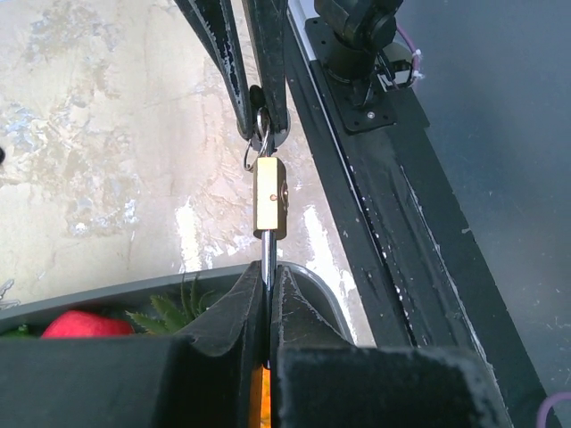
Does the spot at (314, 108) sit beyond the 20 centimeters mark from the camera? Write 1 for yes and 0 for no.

1

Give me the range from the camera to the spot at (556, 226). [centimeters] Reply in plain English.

The depth of the spot at (556, 226) is 41.6 centimeters.

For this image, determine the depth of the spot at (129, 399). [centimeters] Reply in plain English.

The camera sees the spot at (129, 399) at a depth of 2.9 centimeters.

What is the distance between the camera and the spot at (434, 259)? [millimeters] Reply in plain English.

In camera coordinates, the spot at (434, 259) has a depth of 395 millimeters.

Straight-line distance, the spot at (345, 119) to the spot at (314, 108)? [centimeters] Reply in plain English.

The spot at (345, 119) and the spot at (314, 108) are 4.7 centimeters apart.

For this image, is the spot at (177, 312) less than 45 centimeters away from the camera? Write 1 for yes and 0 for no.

1

